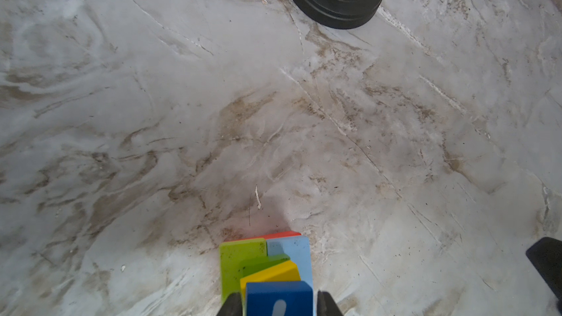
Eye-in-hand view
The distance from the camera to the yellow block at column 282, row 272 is 116 mm.
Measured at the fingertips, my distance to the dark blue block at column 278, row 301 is 4 mm.
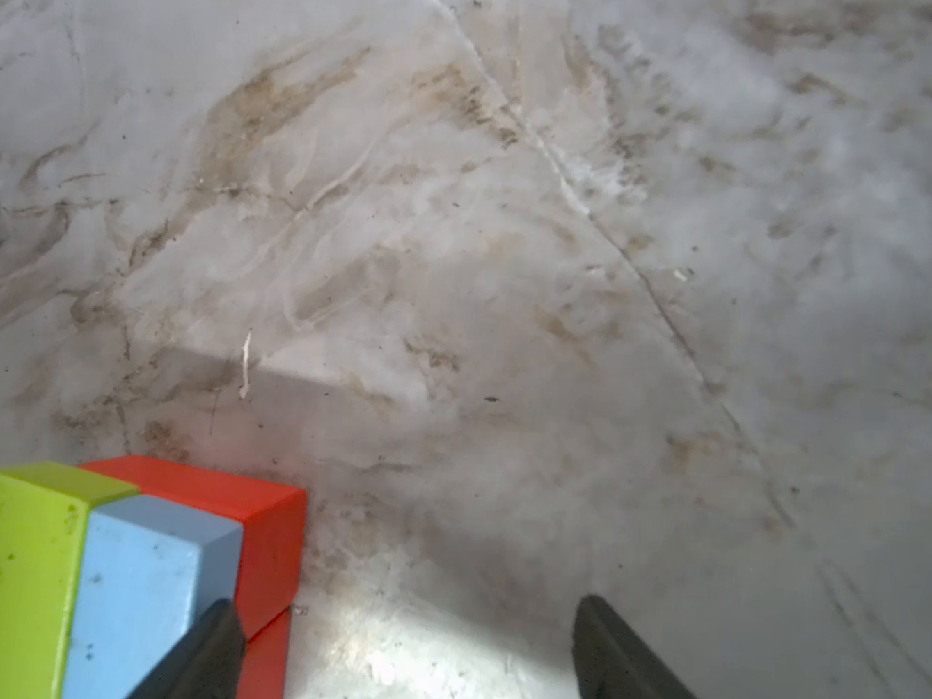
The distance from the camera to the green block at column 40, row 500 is 101 mm.
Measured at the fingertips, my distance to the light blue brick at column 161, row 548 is 50 mm.
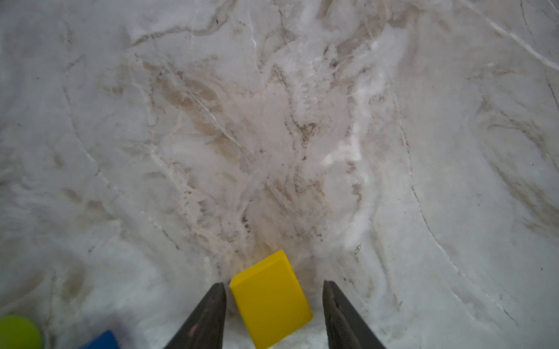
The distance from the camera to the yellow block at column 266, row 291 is 91 mm.
